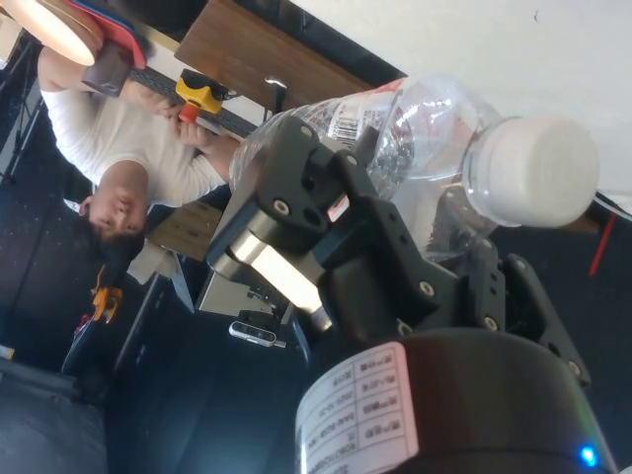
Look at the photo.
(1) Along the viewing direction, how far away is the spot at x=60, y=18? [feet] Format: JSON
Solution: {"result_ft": 3.6}
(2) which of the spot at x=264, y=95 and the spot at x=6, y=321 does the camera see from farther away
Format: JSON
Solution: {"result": "spot at x=6, y=321"}
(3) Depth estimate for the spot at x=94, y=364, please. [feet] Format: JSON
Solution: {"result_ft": 14.1}
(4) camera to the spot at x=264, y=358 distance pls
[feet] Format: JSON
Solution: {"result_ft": 8.9}
